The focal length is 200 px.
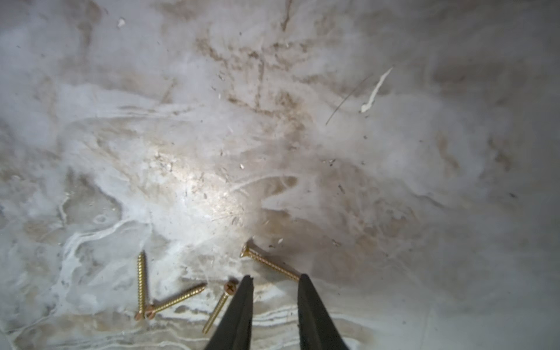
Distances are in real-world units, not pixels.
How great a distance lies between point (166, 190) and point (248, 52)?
0.241ft

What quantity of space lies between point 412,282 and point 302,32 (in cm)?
12.1

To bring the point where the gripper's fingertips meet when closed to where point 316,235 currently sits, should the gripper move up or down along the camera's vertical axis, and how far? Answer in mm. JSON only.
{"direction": "up", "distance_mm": 21}

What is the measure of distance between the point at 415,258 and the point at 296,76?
9.8 cm

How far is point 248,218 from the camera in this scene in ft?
0.33

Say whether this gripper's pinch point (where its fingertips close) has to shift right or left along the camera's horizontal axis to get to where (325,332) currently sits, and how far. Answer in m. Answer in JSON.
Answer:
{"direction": "right", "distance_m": 0.017}

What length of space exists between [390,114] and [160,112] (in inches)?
4.01

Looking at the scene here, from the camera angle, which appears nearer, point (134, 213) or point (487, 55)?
point (487, 55)

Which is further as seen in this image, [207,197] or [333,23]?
[207,197]

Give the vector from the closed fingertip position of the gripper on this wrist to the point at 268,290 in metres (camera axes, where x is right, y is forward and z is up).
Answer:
(-0.003, 0.014, -0.010)

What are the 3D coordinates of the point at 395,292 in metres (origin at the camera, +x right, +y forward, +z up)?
(0.061, 0.101, -0.057)

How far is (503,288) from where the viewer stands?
95mm

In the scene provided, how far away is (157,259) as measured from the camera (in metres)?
0.11

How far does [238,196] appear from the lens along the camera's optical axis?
97mm

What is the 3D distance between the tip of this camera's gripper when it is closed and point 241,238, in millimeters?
26

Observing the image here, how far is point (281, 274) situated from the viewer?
104mm

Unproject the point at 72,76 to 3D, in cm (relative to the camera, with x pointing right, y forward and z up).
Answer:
(-9.5, 9.1, 4.2)

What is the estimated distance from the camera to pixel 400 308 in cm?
10.3

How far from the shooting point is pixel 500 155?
0.08m

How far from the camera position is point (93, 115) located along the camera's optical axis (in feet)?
0.31

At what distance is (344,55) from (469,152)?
6.5 cm

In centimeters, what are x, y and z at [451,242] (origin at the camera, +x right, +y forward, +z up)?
(8.2, 9.2, -3.0)

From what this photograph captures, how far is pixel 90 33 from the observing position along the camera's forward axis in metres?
0.09

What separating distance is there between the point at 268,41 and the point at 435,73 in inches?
2.65
